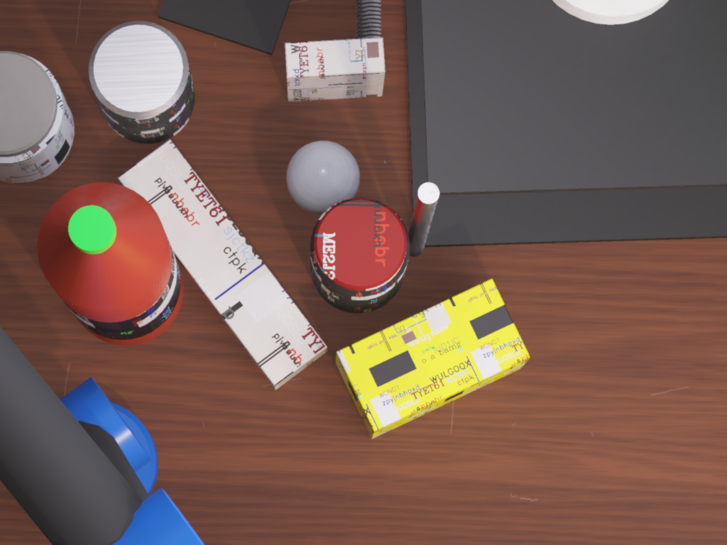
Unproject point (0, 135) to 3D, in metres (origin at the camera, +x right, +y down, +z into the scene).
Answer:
(-0.267, -0.101, 1.862)

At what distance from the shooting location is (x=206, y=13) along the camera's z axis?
6.519 feet

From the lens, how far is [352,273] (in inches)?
72.26

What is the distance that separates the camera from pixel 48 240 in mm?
1714

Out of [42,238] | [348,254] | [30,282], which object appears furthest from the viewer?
[30,282]

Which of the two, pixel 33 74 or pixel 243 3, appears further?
pixel 243 3

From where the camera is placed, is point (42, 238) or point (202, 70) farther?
point (202, 70)

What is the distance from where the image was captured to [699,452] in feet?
6.410

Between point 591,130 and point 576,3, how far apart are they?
3.43 inches

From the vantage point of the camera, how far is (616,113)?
1728mm

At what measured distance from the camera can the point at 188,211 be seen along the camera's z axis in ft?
6.348

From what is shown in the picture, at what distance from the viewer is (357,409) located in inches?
76.90

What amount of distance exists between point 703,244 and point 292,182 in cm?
32.6

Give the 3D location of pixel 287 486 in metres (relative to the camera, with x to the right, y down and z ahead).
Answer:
(-0.058, 0.164, 1.944)

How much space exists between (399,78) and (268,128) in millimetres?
110

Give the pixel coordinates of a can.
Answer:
[142, 81]

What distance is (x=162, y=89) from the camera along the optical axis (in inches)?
73.72

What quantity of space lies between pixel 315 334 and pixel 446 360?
0.112 metres
